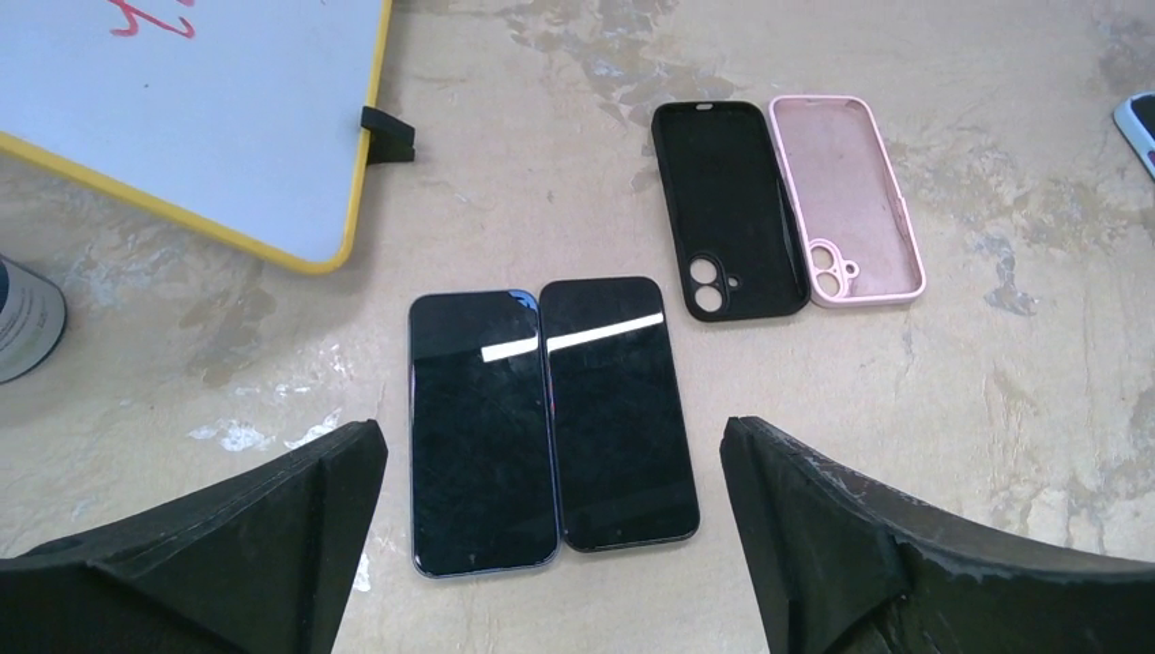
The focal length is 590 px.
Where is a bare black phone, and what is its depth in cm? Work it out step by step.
Location: (627, 496)
Edge pixels: (606, 279), (632, 543)
Apparent span = sqrt((632 - 606)^2 + (543 - 279)^2) = 265 px
True span ≈ 14.3 cm
Depth = focal length * true span / apparent span = 590 * 14.3 / 265 = 31.8 cm
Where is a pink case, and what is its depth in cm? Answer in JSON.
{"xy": [864, 262], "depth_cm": 36.5}
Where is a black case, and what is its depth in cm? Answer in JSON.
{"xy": [728, 200], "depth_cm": 36.6}
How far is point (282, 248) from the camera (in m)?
0.276
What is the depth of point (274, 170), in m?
0.278
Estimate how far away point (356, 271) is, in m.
0.329
